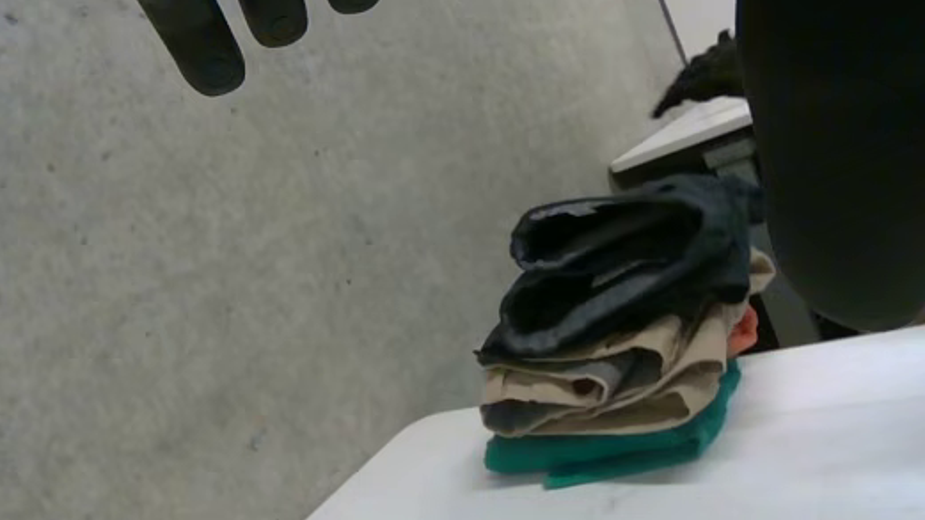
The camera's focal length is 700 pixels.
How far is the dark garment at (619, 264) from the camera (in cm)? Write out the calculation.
Physical span ≈ 11.1 cm
Edge pixels: (604, 197), (634, 329)
Span in pixels = sqrt((634 - 604)^2 + (329 - 197)^2) = 135 px
Distance from the camera = focal length * physical span / span in pixels = 700 * 11.1 / 135 = 57.6 cm
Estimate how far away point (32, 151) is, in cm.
64.9
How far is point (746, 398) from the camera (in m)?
0.616
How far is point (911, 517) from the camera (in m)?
0.404
